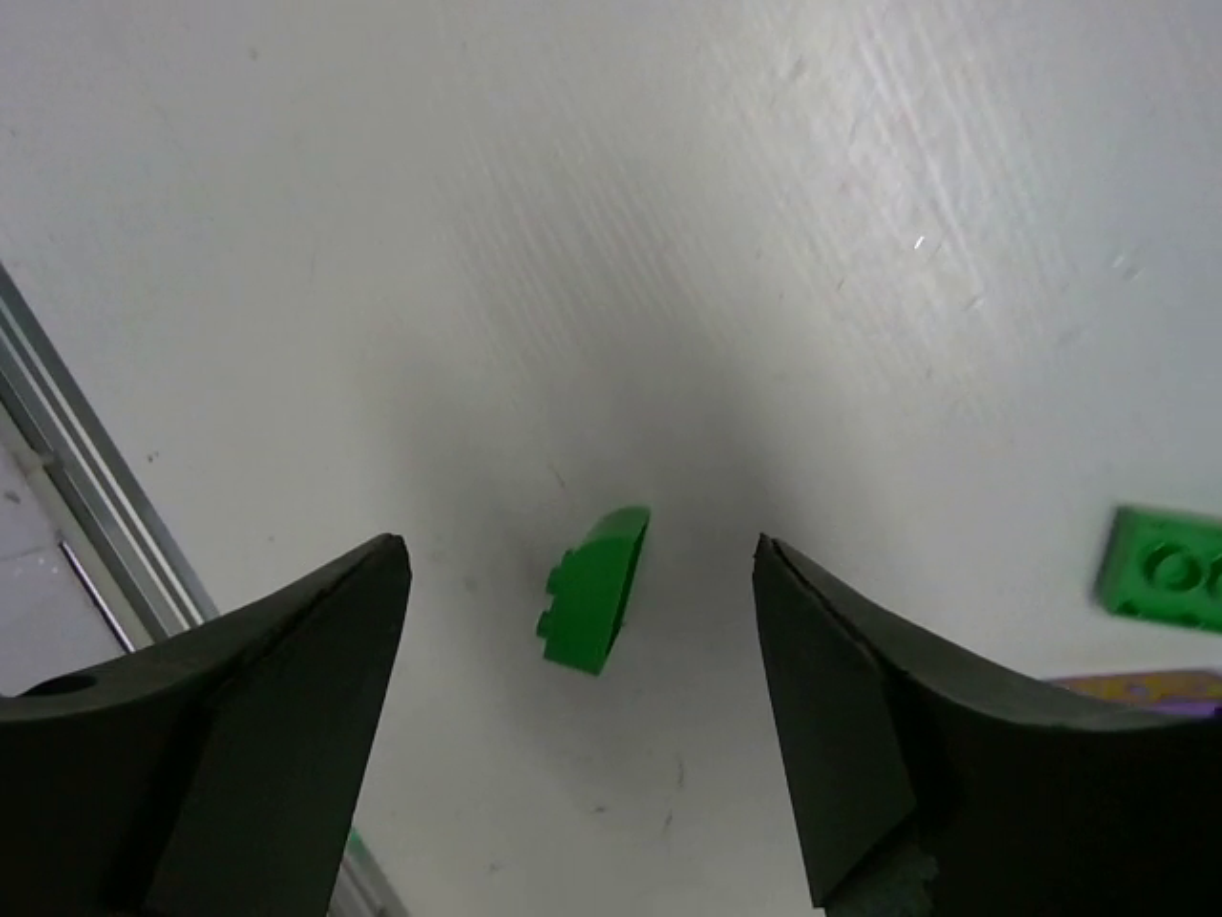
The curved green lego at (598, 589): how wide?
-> 1.0 inches
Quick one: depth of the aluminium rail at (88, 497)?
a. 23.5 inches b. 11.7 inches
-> b
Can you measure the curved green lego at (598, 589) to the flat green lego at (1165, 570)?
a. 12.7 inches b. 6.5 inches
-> b
